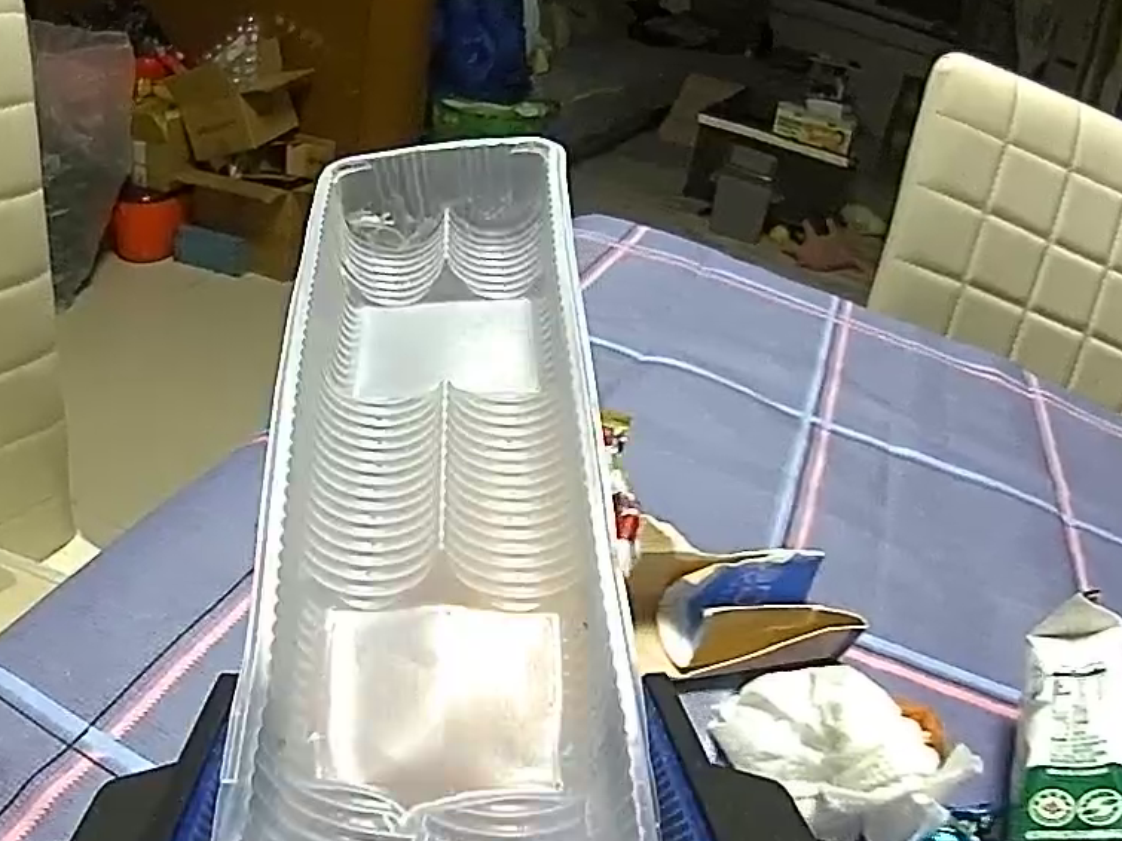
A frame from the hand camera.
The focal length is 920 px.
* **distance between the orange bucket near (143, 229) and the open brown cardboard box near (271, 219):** 36.7 centimeters
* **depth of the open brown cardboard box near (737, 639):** 28.3 centimeters
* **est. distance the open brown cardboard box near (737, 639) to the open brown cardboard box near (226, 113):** 222.0 centimeters
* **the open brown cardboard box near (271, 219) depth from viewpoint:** 229.4 centimeters
